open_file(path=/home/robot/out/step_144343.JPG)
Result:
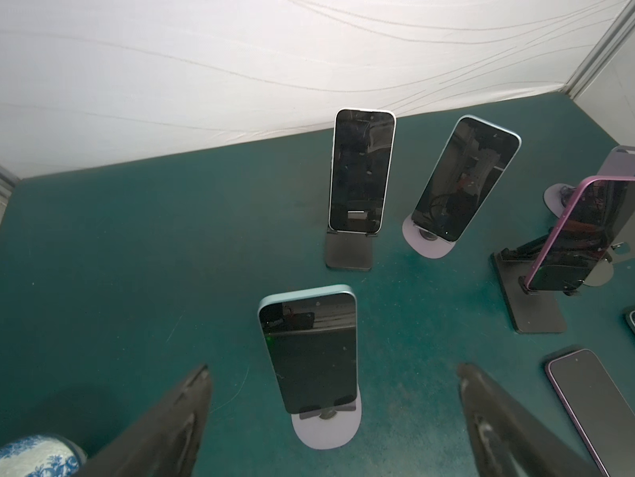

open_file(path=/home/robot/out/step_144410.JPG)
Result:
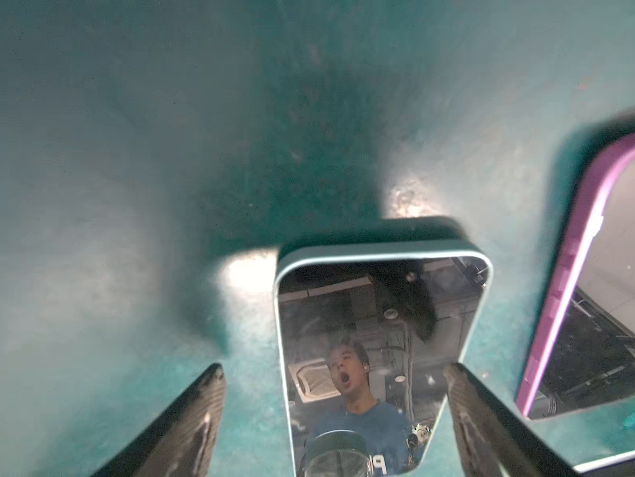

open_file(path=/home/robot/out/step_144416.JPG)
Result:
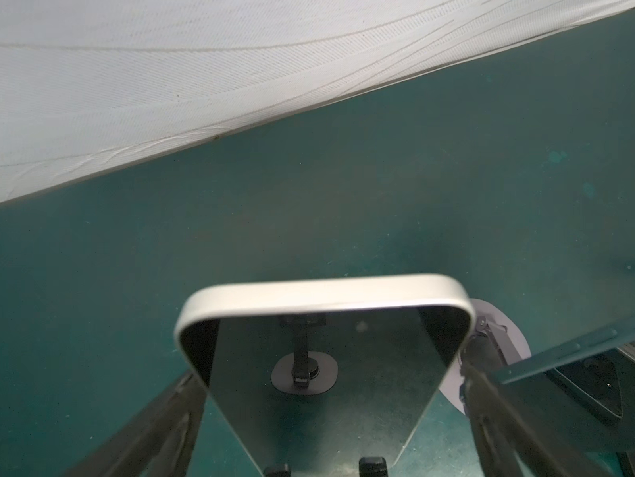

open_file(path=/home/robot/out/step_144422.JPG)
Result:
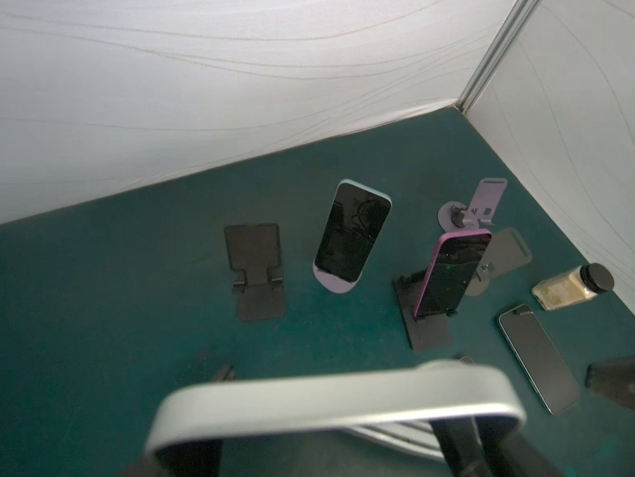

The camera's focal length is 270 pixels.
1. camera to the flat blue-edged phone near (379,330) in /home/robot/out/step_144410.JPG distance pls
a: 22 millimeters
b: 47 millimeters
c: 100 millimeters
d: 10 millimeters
c
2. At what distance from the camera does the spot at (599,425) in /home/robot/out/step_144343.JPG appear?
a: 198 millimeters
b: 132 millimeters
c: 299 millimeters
c
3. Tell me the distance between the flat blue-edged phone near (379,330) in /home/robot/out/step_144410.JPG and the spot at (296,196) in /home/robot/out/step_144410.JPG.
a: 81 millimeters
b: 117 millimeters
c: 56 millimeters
c
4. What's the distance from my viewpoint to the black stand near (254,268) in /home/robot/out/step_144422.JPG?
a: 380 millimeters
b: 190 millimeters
a
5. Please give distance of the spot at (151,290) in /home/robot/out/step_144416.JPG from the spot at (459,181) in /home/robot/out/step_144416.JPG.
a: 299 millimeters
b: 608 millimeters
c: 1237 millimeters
a
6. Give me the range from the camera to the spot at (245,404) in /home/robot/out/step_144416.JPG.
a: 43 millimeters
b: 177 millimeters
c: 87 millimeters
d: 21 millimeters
c
